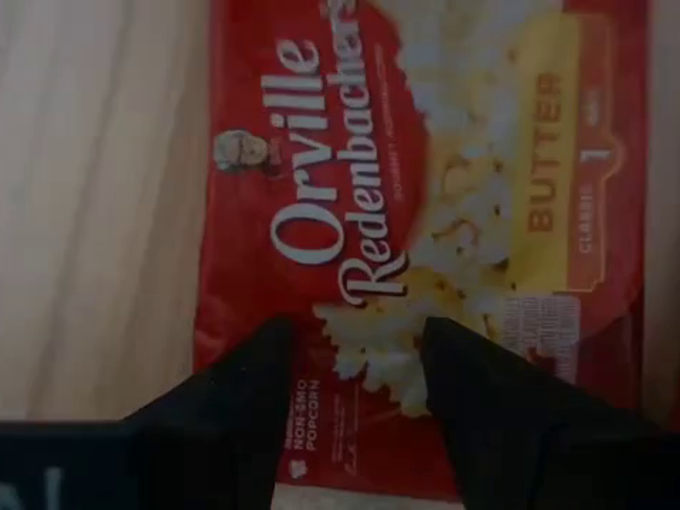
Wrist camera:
### If I'm looking through this camera, how far away is the popcorn bag at 425,213, in centimeters? Round it. Number only.
10

### Please estimate how far the surface at 303,75 lies from the popcorn bag at 425,213. In centimeters, please. Round it. Number only.
4

### What is the distance between the camera and the surface at 558,143, in centimeters? Round it. Number only.
10

